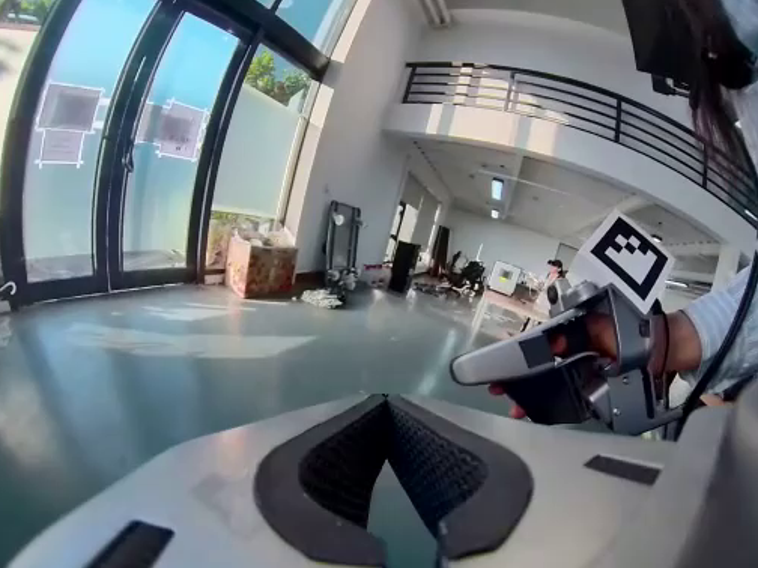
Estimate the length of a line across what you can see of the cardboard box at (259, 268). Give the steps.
True span ≈ 68.6 cm
Edge pixels: (226, 265), (294, 273)
Span in pixels = √((294 - 226)² + (273 - 265)²) = 68 px
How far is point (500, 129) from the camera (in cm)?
236.7
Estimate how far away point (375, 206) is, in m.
3.706
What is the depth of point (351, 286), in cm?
304.3
